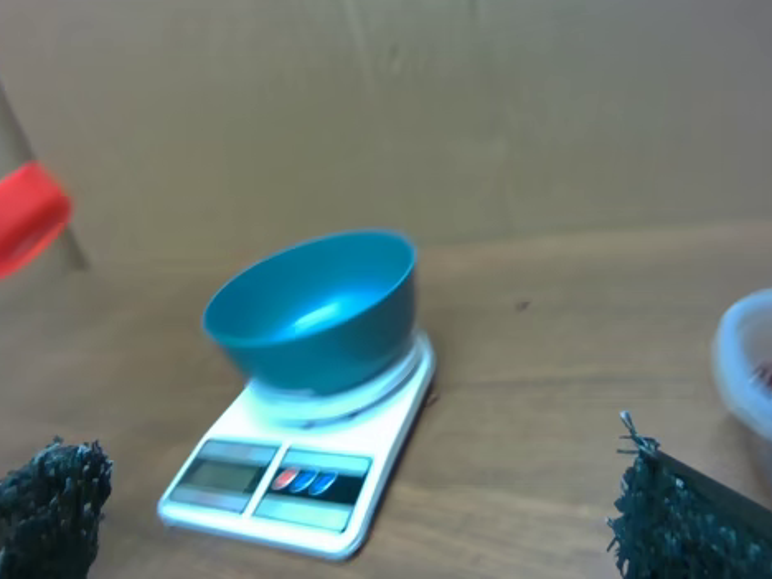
> remaining TCP advance to the white scale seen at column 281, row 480?
A: 7.4 inches B: 10.4 inches C: 14.7 inches D: 20.7 inches
A
> Move the end effector until it points at the white scale — how far in each direction, sideways and vertical?
A: 2.3 inches right / 7.5 inches down B: 2.3 inches right / 7.5 inches up C: 2.3 inches left / 7.5 inches up D: 2.3 inches left / 7.5 inches down
D
> 19 inches forward along the gripper axis — would that still leave it short of the blue bowl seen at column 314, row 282?
A: No B: Yes
A
> Is the blue bowl positioned to the left or right of the gripper in this frame?
A: left B: right
A
